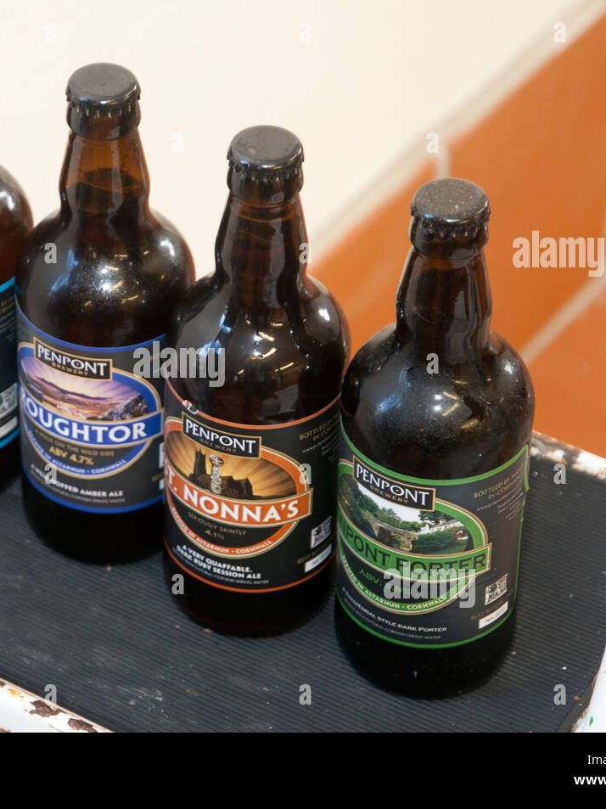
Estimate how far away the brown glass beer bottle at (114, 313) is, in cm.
78.0
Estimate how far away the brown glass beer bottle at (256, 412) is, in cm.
73.5
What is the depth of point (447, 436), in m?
0.701
